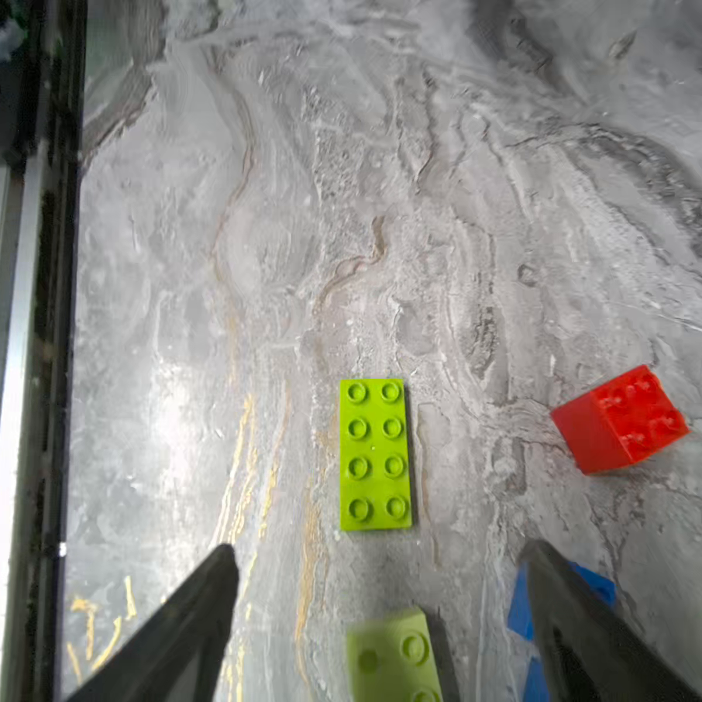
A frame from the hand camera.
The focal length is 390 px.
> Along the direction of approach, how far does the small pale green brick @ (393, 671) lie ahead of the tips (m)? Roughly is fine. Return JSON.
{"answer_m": 0.02}
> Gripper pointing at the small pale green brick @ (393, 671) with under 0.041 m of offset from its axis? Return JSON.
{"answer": false}
